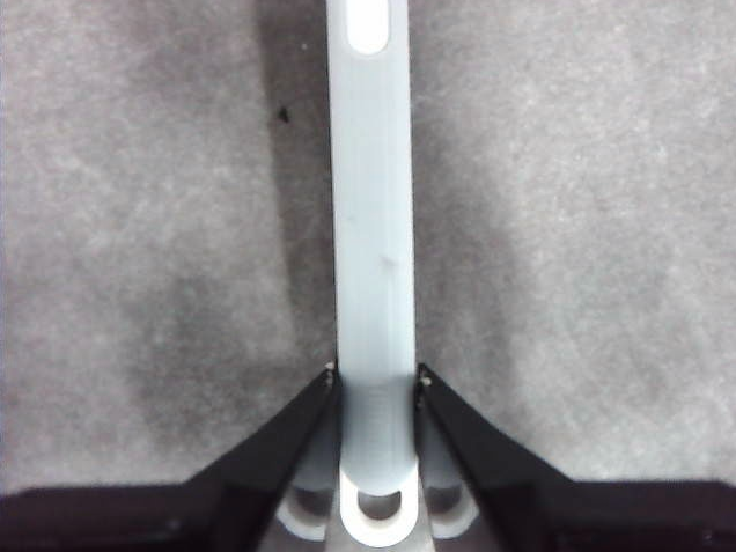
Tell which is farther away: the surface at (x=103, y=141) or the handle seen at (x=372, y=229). surface at (x=103, y=141)
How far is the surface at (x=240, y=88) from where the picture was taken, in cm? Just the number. 13.9
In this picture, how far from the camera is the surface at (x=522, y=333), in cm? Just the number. 13.7
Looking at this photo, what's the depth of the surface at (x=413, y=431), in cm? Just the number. 12.1
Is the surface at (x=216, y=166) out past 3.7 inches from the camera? yes
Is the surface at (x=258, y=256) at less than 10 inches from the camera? yes
